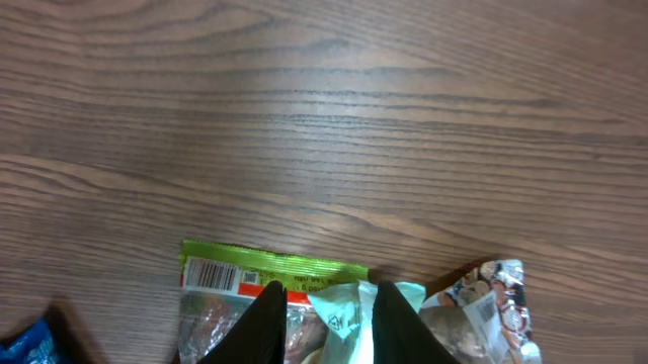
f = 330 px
Which side, left or right, should the arm veer to avoid clipping the printed black barcode at (487, 308)? left
Which side of the packet at (228, 271), left or right, should a spoon go if it must sit between the packet at (228, 271) and the printed black barcode at (487, 308) in the picture? right
